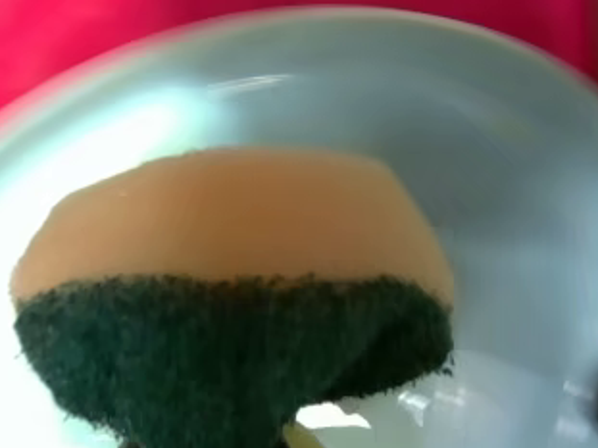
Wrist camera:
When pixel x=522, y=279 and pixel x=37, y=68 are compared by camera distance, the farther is pixel x=522, y=279.
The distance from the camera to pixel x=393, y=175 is 13.2 centimetres.
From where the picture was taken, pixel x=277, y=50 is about 11.4 centimetres away.
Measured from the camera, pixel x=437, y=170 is 13.5 centimetres away.
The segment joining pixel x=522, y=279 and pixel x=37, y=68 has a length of 11.5 centimetres.
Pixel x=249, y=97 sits 11.6 centimetres from the camera.
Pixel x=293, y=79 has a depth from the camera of 11.7 centimetres.
